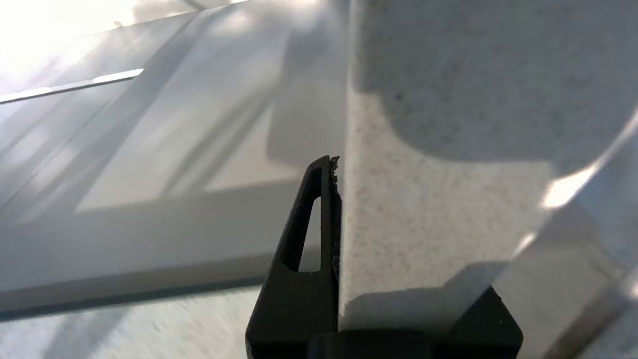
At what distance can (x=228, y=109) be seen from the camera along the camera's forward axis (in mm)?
338

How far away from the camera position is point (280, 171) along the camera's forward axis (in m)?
0.249

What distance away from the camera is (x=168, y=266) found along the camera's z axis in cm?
19.9

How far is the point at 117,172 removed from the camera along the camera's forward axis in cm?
28.7

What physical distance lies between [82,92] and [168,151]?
26.0cm

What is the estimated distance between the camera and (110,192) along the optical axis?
0.876 ft

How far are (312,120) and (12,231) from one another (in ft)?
0.782

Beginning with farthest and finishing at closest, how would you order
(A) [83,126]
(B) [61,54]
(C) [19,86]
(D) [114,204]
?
1. (B) [61,54]
2. (C) [19,86]
3. (A) [83,126]
4. (D) [114,204]

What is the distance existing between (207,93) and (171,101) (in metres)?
0.041

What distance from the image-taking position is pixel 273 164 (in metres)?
0.257

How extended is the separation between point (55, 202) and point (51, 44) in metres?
0.660

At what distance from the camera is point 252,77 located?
1.282 feet

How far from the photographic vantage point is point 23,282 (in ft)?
0.691

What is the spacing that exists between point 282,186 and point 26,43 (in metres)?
0.880

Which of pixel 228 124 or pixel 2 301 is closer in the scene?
pixel 2 301

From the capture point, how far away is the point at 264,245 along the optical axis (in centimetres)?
19.8

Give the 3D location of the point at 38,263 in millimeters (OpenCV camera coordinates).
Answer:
(-180, 54, 221)

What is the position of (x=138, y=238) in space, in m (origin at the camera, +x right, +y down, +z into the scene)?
(-0.116, 0.038, 0.221)

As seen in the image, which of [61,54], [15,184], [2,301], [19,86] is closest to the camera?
[2,301]

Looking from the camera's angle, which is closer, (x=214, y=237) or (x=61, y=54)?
(x=214, y=237)

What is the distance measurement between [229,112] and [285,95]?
0.056 metres

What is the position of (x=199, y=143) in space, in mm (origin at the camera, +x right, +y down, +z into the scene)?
(-104, -32, 300)

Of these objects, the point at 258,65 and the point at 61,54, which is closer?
the point at 258,65
